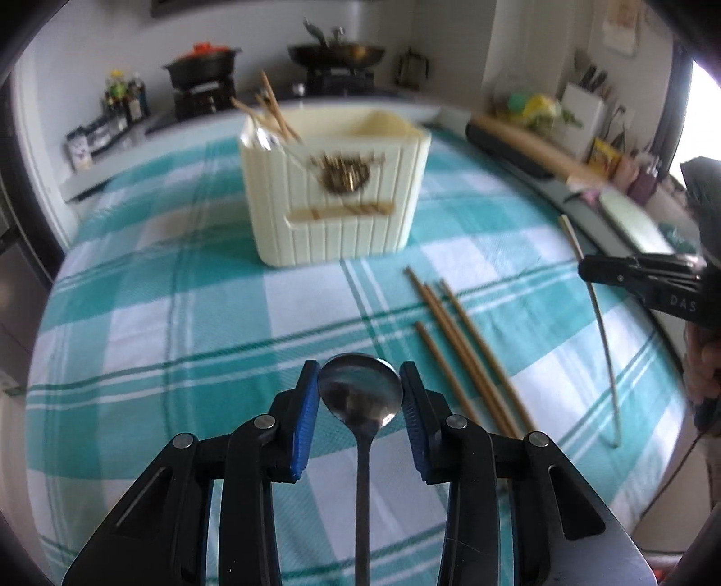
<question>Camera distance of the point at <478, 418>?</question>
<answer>0.181 metres.</answer>
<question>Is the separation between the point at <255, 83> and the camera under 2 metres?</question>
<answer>Yes.</answer>
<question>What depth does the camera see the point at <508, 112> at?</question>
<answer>0.653 metres.</answer>
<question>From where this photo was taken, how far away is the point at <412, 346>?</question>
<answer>0.221 metres.</answer>
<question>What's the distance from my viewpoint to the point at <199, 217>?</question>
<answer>0.312 metres.</answer>
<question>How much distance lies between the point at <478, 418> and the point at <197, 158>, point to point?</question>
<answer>0.613 metres.</answer>
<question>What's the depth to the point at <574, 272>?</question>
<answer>0.306 metres.</answer>
